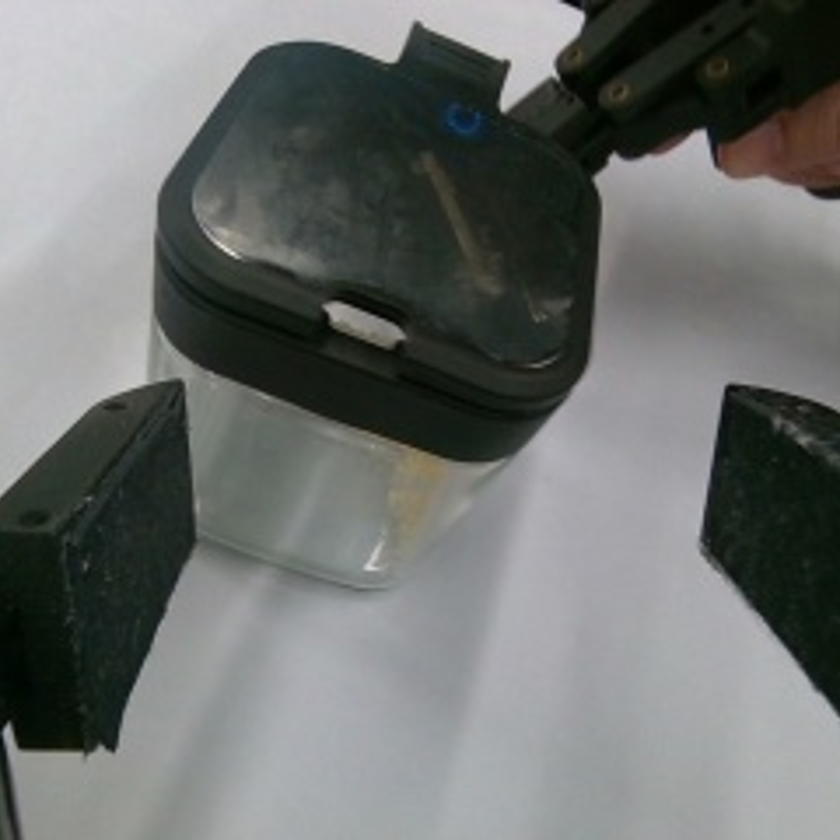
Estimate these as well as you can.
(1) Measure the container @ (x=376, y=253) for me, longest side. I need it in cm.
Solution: 11.4cm
